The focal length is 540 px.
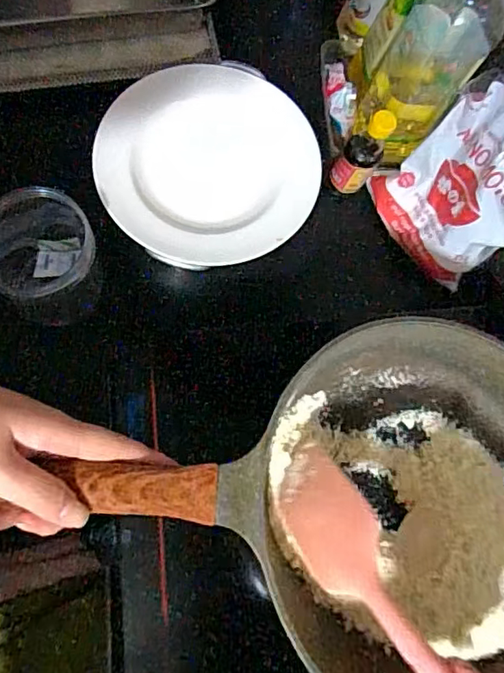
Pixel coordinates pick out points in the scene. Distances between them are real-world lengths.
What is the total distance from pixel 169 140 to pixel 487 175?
309mm

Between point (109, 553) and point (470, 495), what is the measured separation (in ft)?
0.972

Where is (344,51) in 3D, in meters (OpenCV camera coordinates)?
(0.126, -0.385, 0.664)

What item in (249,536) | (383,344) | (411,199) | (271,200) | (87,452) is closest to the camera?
(87,452)

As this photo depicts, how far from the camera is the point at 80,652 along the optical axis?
49.0 centimetres

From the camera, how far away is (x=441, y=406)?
0.466 metres

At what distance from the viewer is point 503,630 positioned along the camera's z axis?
433mm

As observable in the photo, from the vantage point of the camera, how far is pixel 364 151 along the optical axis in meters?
0.544

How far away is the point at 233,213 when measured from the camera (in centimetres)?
50.0

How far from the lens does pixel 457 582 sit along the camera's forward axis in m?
0.413

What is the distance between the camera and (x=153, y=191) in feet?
1.598

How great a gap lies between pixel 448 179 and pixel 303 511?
14.38 inches

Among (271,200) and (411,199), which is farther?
(411,199)

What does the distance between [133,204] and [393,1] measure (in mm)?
361

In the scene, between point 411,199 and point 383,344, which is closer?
point 383,344

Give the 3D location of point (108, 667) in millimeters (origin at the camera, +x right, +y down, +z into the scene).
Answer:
(-117, 247, 490)

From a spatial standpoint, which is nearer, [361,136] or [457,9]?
[457,9]

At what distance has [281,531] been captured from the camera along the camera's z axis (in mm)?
415

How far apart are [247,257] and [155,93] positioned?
7.70 inches

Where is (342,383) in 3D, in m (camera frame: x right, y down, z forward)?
(0.069, 0.029, 0.451)

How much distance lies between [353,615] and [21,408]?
0.264m

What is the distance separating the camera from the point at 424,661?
0.309m

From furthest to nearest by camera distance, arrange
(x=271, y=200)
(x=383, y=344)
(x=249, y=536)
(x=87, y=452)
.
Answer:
(x=271, y=200) → (x=383, y=344) → (x=249, y=536) → (x=87, y=452)
